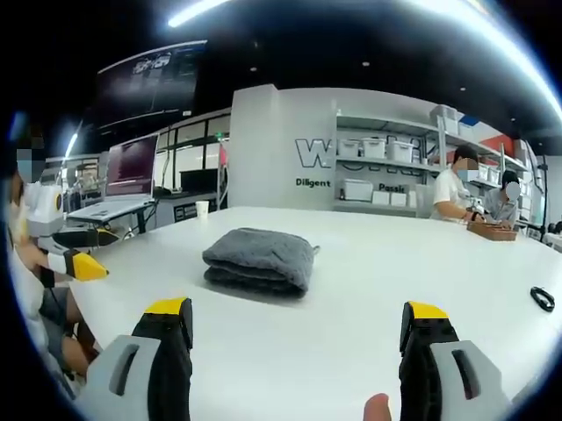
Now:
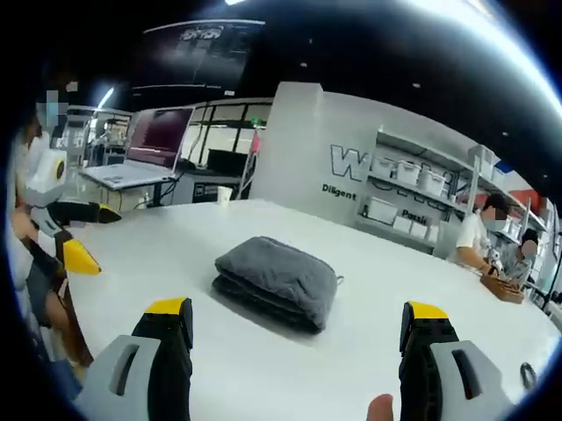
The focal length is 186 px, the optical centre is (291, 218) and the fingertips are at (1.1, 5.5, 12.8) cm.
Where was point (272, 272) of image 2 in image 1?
[250, 250]
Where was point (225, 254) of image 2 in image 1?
[209, 248]
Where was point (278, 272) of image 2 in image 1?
[255, 249]
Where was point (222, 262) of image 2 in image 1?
[207, 254]
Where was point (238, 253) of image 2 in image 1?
[220, 244]
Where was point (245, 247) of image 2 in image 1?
[225, 239]
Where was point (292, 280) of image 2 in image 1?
[268, 252]
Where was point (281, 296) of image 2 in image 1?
[261, 268]
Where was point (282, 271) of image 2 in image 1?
[258, 247]
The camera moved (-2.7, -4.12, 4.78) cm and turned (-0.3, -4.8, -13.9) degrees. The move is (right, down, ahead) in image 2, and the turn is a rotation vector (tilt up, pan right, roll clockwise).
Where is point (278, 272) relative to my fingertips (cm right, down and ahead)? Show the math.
Same point in image 1: (255, 249)
Lens distortion: small
Without the rotation = (255, 249) rotated by (0.3, 4.8, 13.9) degrees = (265, 240)
Parallax in y = 240 - 272 = -32 px
Pixels from centre = 240 - 218 = 22 px
Depth = (focal length * move down - pixels from centre * move ahead) / parallax = (186 * (-4.12) - 22 * 4.78) / (-32) = (-766.32 - 105.16) / (-32) = -871.48 / (-32) = 27.2 cm
Right of the camera ≈ -1.8 cm
Down from the camera ≈ 8.1 cm
Offset = (right, down, depth) - fingertips = (-1.8, 8.1, 27.2) - (1.1, 5.5, 12.8) = (-2.9, 2.6, 14.4) cm
Between the fingers? no
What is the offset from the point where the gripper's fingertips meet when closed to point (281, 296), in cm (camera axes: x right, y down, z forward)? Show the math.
Same point in image 1: (261, 268)
Lens distortion: too large to triangulate
Depth by eye ≈ 24.0 cm
Right of the camera ≈ -1.3 cm
Down from the camera ≈ 10.7 cm
Offset = (right, down, depth) - fingertips = (-1.3, 10.7, 24.0) - (1.1, 5.5, 12.8) = (-2.4, 5.2, 11.2) cm
Between the fingers? no
